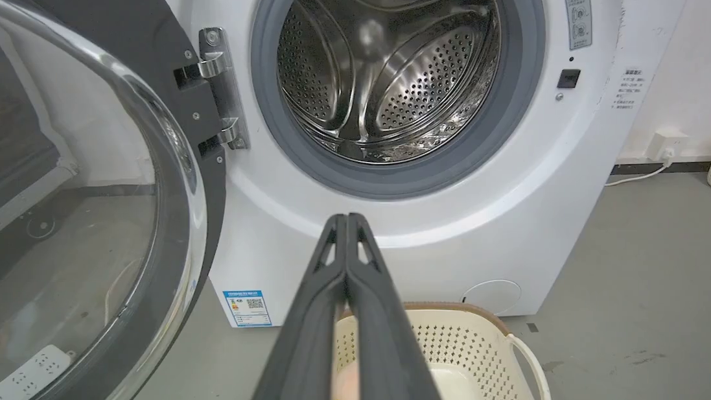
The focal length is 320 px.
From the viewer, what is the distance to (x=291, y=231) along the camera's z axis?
1.557 ft

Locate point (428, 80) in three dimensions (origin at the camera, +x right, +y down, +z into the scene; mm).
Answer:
(156, -259, 688)

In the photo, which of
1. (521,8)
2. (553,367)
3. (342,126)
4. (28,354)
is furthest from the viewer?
(342,126)

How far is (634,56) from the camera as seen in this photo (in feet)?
1.12

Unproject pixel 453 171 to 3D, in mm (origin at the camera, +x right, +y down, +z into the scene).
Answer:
(137, -39, 446)

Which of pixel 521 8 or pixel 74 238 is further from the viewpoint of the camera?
pixel 521 8

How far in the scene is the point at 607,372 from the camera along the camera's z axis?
553 millimetres

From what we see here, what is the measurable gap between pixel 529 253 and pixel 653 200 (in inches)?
30.65

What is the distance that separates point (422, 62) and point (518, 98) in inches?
13.25

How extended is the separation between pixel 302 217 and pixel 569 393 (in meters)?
0.55

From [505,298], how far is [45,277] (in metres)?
0.64

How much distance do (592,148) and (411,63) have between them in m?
0.41

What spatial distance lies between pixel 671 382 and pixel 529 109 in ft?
1.89

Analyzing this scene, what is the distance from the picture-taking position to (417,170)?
1.534ft

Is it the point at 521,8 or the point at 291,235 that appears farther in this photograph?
the point at 291,235

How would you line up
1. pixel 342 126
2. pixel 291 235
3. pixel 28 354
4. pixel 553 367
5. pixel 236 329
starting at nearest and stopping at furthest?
pixel 28 354 → pixel 291 235 → pixel 553 367 → pixel 236 329 → pixel 342 126

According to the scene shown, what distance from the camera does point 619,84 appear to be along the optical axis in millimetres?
359

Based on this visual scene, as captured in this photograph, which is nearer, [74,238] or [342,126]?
[74,238]

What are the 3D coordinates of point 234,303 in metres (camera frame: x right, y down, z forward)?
(-0.221, 0.190, 0.571)

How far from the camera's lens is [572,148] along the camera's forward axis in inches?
16.00

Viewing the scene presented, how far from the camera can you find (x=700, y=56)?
2.775 ft

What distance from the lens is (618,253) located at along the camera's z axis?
0.79 meters

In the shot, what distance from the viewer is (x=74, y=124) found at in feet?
0.70
